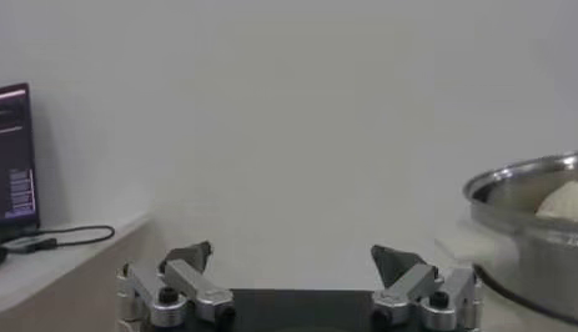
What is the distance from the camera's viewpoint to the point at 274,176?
0.681 meters

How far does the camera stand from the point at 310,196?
67.9cm

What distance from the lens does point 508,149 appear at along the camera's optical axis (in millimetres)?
642

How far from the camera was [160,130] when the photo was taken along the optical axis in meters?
0.691

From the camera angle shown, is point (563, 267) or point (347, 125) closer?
point (563, 267)

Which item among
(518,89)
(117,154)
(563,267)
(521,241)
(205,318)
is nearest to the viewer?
(205,318)

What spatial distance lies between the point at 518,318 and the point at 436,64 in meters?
0.425

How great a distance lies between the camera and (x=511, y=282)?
12.70 inches

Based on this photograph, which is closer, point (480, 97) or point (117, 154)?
point (480, 97)

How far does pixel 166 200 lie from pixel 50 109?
0.264 m

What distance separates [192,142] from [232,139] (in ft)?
0.227

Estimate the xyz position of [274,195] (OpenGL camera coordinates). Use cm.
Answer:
(-2.6, -4.8, -68.4)

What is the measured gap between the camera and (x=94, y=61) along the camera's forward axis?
69.0cm

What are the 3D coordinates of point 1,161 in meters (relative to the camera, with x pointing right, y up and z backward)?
(-0.488, 0.007, -0.678)

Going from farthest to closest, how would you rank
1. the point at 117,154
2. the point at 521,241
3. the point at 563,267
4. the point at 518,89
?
the point at 117,154
the point at 518,89
the point at 521,241
the point at 563,267

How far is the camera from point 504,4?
0.621 metres

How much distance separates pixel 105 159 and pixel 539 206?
646 millimetres

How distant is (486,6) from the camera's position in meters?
0.623

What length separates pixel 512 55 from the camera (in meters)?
0.627

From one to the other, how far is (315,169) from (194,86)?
0.243 metres

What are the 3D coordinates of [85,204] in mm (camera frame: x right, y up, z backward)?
(-361, -67, -718)

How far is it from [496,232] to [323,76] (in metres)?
0.394

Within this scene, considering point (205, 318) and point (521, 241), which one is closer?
point (205, 318)
